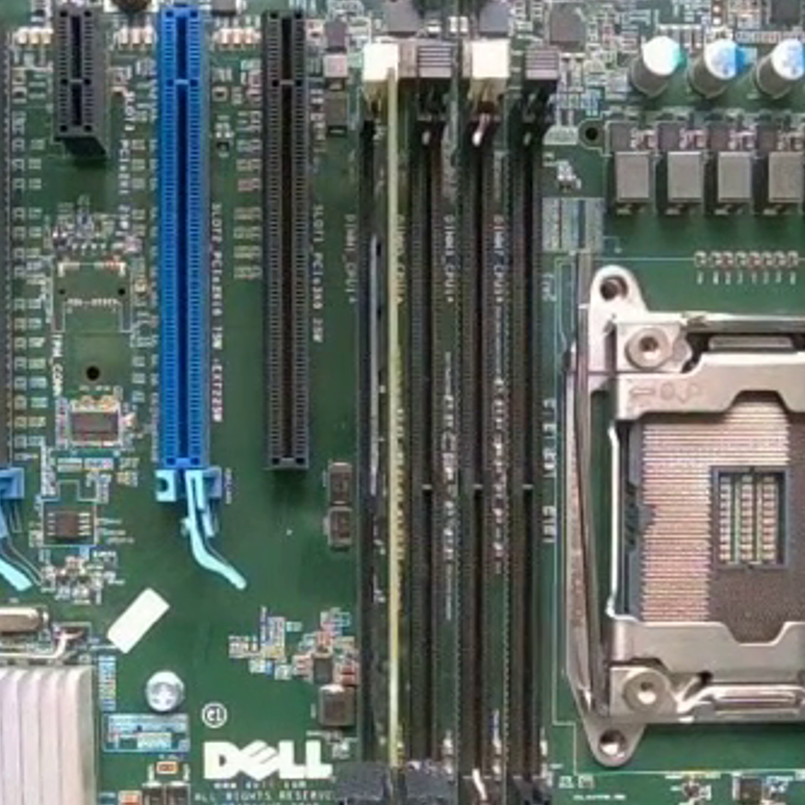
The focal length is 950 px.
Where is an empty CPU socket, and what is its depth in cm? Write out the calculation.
Pixel: (753, 512)
Edge pixels: (746, 318), (750, 727)
Size in pixels = sqrt((750 - 746)^2 + (727 - 318)^2) = 409 px
Real size ≈ 8.4 cm
Distance from the camera = focal length * real size / size in pixels = 950 * 8.4 / 409 = 19.5 cm
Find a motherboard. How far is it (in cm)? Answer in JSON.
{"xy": [116, 321], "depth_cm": 19.4}
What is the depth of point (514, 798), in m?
0.193
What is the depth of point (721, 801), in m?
0.199
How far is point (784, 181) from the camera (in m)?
0.189
